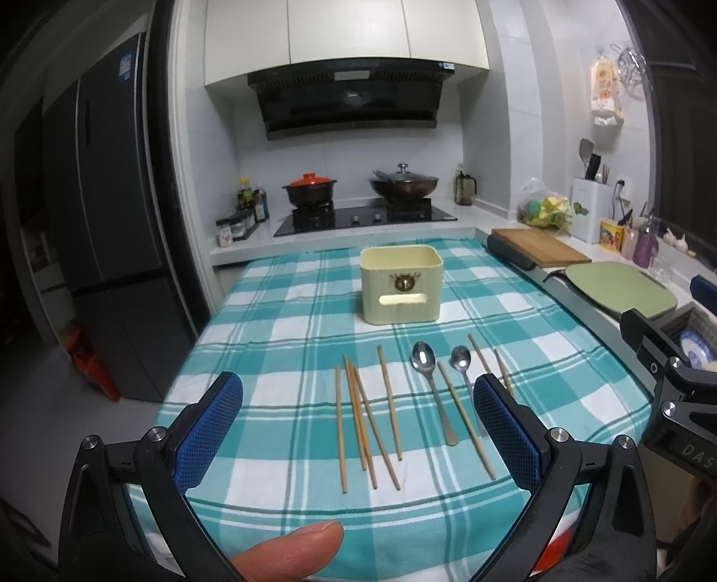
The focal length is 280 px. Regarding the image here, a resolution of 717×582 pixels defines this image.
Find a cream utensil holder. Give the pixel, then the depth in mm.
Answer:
(401, 283), 512 mm

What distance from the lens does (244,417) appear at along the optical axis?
1.198 feet

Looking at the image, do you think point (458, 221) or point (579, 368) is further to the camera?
point (458, 221)

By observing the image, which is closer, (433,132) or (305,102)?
(305,102)

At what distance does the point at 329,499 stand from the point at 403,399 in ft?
0.60

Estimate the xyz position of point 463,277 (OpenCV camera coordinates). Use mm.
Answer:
(294, -53, 720)

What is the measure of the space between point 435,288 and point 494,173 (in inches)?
36.51

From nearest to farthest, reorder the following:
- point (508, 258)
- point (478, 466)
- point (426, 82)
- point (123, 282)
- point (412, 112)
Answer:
point (478, 466), point (508, 258), point (123, 282), point (426, 82), point (412, 112)

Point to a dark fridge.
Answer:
(108, 269)

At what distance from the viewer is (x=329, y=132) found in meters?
1.26

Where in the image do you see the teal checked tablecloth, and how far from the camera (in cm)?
(287, 323), 59.0 cm

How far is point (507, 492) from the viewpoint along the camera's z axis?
8.72 inches

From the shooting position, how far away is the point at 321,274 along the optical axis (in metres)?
0.81

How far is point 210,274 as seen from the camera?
94.0 centimetres

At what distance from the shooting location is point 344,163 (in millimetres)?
1353

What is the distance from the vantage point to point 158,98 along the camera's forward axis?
0.57 metres

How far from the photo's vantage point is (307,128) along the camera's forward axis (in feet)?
3.93

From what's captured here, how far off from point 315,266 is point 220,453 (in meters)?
0.66

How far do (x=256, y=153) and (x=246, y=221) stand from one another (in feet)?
1.56

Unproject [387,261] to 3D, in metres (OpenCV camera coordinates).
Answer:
(0.070, -0.079, 0.618)
